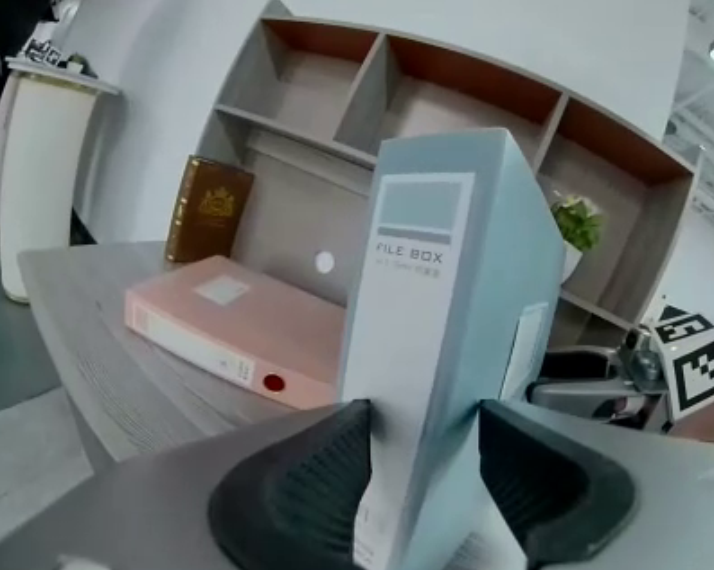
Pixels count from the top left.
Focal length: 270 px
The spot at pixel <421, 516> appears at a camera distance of 9.2 cm.
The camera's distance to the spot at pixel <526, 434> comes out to 6.0 cm.
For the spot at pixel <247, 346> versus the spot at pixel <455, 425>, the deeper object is the spot at pixel <247, 346>.
